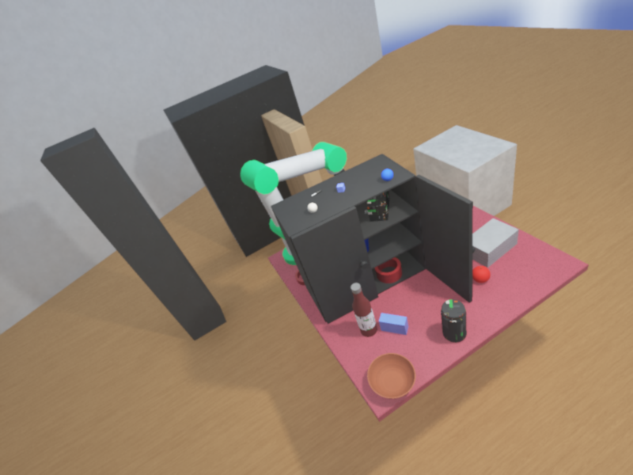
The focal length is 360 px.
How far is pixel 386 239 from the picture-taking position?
135.9cm

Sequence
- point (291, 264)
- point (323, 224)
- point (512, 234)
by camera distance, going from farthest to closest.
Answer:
point (291, 264) → point (512, 234) → point (323, 224)

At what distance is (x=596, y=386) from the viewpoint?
1.50m

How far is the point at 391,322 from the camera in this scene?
1.19 m

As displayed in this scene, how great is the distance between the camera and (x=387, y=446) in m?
1.55

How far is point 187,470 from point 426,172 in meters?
2.19

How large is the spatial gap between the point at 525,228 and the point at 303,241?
1.80 meters

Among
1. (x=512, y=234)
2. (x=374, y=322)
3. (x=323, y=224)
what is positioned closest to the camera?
(x=323, y=224)

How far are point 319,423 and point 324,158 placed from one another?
1.23 meters

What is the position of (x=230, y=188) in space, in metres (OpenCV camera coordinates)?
(-0.592, -0.335, 2.470)

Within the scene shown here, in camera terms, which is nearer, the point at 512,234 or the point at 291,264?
the point at 512,234

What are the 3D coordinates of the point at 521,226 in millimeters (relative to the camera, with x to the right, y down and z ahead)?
(1301, -73, 2279)

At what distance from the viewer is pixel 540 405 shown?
4.946 ft

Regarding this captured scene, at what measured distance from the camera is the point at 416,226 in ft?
4.19

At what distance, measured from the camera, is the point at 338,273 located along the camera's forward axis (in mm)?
1200

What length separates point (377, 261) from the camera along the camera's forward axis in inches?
50.60

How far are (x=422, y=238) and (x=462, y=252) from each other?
7.80 inches

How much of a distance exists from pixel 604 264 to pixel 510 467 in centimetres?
121.0

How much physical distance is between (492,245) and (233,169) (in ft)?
5.61

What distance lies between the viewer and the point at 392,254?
1.29 metres

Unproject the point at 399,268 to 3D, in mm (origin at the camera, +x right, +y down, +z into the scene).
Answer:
(313, 118, 1358)

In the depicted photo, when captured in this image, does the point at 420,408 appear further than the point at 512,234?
Yes
